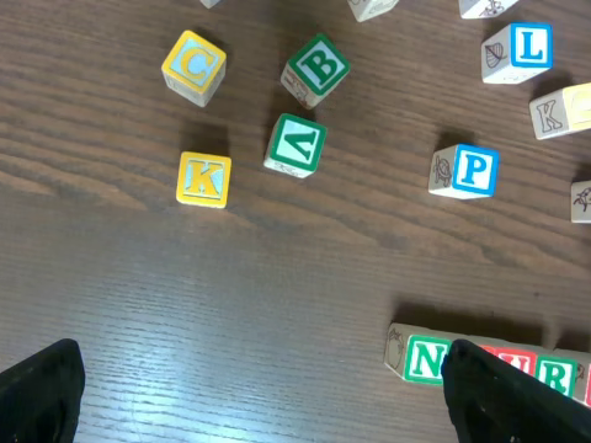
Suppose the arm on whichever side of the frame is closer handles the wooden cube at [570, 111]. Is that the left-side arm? no
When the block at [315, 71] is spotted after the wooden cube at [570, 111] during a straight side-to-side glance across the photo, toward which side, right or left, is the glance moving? left
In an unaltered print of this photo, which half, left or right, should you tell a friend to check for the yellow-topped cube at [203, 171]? left
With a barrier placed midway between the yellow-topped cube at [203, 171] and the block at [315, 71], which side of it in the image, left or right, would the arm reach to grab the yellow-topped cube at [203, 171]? left
